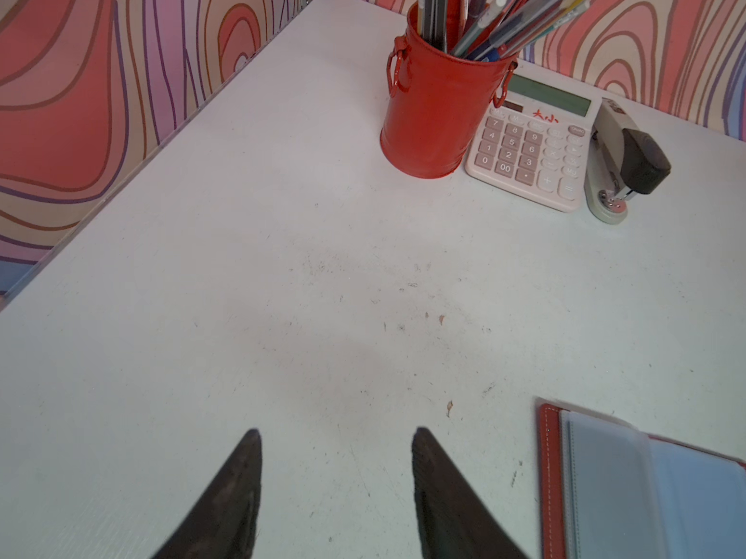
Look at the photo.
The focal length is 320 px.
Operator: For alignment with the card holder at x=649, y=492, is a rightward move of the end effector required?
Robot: Yes.
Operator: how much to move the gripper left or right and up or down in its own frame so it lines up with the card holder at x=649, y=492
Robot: Right 208 mm, then down 135 mm.
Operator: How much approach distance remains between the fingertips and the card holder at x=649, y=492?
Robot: Approximately 65 mm.
